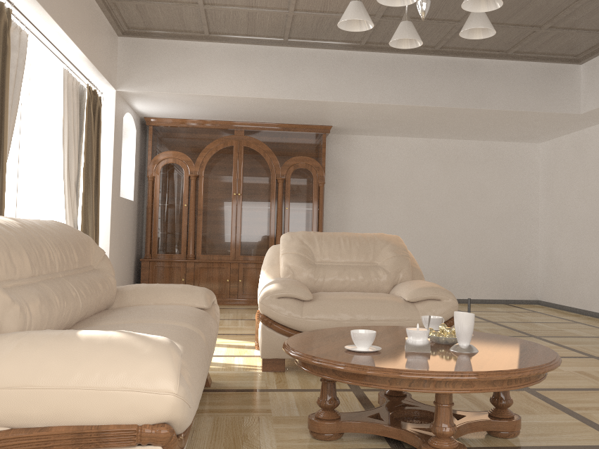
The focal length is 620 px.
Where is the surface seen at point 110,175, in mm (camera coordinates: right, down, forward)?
(-1906, -495, 6354)

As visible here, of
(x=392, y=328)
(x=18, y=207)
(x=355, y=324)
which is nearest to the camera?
(x=392, y=328)

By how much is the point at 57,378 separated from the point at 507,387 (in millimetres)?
1512

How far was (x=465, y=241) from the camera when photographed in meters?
8.70

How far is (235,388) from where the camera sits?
3.50 m

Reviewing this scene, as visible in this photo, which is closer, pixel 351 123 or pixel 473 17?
pixel 473 17

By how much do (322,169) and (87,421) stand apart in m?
6.56

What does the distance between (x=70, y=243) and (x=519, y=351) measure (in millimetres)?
2035

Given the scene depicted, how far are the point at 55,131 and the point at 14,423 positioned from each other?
204 inches

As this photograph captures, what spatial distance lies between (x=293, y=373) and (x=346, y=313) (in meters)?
0.50

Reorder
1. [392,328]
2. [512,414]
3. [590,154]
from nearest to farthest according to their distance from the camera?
[512,414], [392,328], [590,154]

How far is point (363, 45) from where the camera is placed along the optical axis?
647 centimetres

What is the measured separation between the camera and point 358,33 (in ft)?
20.2

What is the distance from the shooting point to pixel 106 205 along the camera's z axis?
20.8 ft

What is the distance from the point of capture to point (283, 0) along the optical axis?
5.38 meters

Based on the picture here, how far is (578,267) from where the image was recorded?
773 centimetres

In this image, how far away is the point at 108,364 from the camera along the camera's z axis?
1.60 meters

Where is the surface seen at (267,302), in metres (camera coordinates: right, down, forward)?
(-0.20, 0.48, 3.92)

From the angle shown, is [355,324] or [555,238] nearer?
[355,324]

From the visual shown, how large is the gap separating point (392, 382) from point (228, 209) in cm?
585

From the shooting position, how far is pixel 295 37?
6.37 m

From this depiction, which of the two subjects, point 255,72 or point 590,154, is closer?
point 255,72

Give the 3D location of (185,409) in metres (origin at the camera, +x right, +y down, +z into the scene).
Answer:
(-0.30, 0.48, 1.66)
